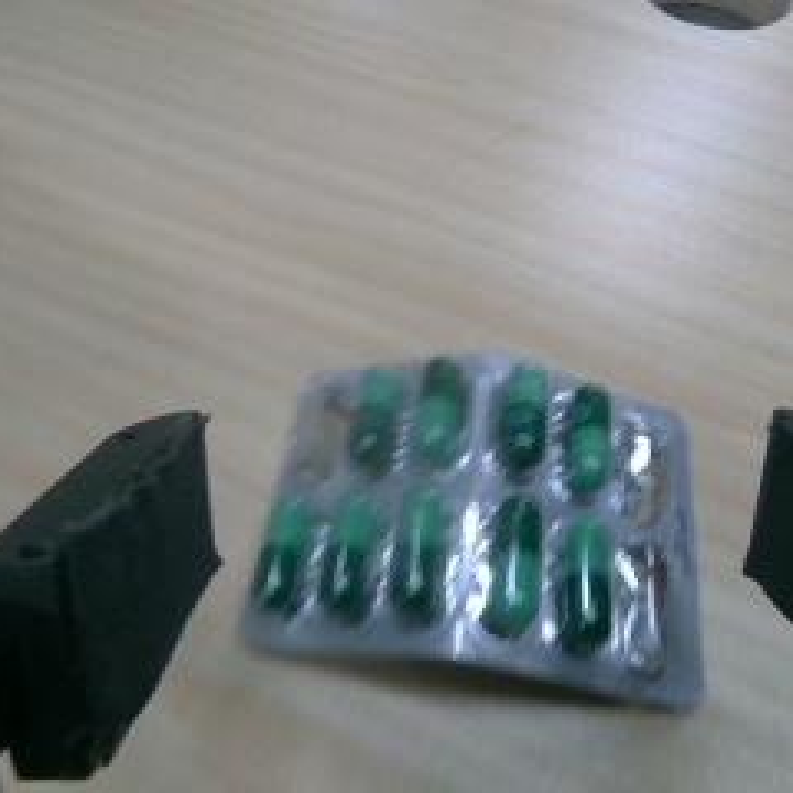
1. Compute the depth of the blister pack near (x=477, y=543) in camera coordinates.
approx. 11.8 cm
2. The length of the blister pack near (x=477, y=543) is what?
approx. 7.9 cm
